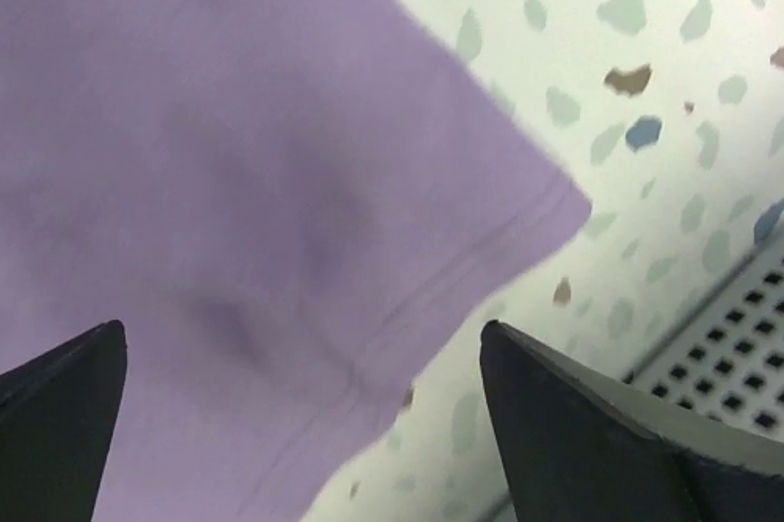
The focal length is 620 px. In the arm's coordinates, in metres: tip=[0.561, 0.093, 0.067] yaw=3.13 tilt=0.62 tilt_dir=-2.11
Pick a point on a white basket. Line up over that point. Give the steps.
White basket: pixel (725, 366)
Spot straight below the gripper: (248, 267)
Gap right in the picture ≈ 0.174 m
Gap up in the picture ≈ -0.048 m
Picture right, in the arm's axes = (cos(yaw), sin(yaw)) = (cos(3.13), sin(3.13)) = (-1.000, 0.012)
Picture up, in the arm's axes = (-sin(yaw), cos(yaw)) = (-0.012, -1.000)
Move = gap right * picture right + gap up * picture up = 0.174 * (-1.000, 0.012) + (-0.048) * (-0.012, -1.000) = (-0.173, 0.050) m
Target = tip + move = (0.561, 0.093) + (-0.173, 0.050) = (0.388, 0.143) m
Distance to move = sqrt((-0.173)^2 + 0.050^2) = 0.180 m
Lined up to begin with (within 0.02 m)? 0.180 >= 0.02, so no
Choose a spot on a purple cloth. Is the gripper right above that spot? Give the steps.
Purple cloth: pixel (91, 99)
Spot straight below the gripper: (248, 267)
Gap right in the picture ≈ -0.041 m
Gap up in the picture ≈ 0.053 m
Picture right, in the arm's axes = (cos(yaw), sin(yaw)) = (cos(3.13), sin(3.13)) = (-1.000, 0.012)
Picture up, in the arm's axes = (-sin(yaw), cos(yaw)) = (-0.012, -1.000)
Move = gap right * picture right + gap up * picture up = -0.041 * (-1.000, 0.012) + 0.053 * (-0.012, -1.000) = (0.040, -0.053) m
Target = tip + move = (0.561, 0.093) + (0.040, -0.053) = (0.601, 0.040) m
Distance to move = sqrt(0.040^2 + (-0.053)^2) = 0.066 m
Lined up (within 0.02 m)? 0.066 >= 0.02, so no
